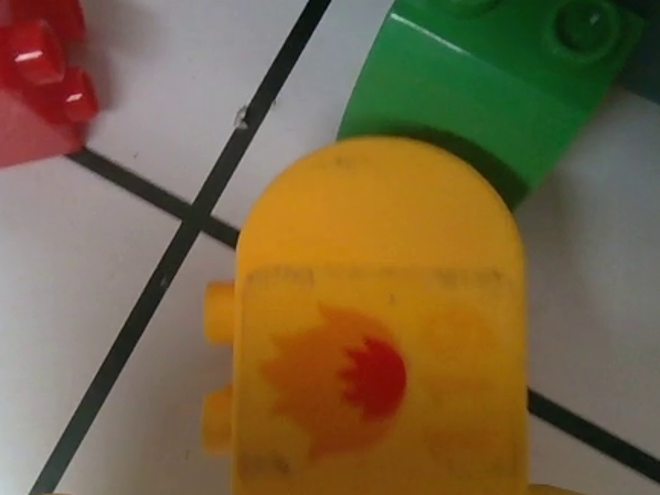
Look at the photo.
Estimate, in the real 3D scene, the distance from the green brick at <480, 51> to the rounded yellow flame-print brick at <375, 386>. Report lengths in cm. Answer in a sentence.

The 3D distance between the green brick at <480, 51> and the rounded yellow flame-print brick at <375, 386> comes to 4.8 centimetres.

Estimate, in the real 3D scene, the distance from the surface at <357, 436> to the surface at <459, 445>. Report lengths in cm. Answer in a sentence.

The 3D distance between the surface at <357, 436> and the surface at <459, 445> comes to 1.3 centimetres.

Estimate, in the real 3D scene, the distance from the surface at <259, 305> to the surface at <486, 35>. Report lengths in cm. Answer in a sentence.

The 3D distance between the surface at <259, 305> and the surface at <486, 35> comes to 4.9 centimetres.

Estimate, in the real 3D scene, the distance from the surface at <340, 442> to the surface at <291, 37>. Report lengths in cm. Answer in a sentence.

The 3D distance between the surface at <340, 442> and the surface at <291, 37> comes to 7.8 centimetres.

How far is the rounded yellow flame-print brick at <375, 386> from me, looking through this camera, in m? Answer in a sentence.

Relative to the camera, the rounded yellow flame-print brick at <375, 386> sits at a depth of 0.077 metres.

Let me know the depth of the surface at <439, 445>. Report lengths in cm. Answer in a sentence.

The range from the camera to the surface at <439, 445> is 7.6 centimetres.

